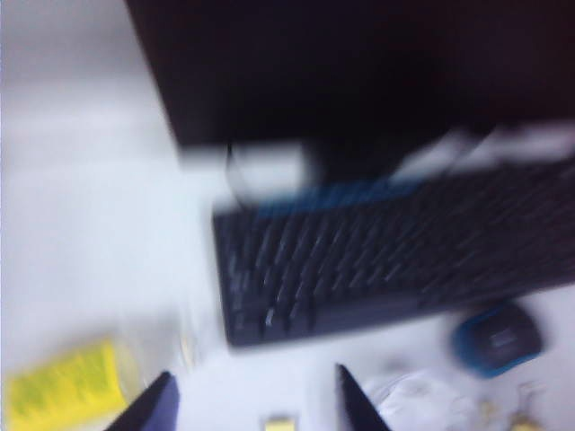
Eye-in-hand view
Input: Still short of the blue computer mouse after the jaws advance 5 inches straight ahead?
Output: Yes
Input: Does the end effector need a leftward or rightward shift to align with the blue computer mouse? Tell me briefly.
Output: Hmm, right.
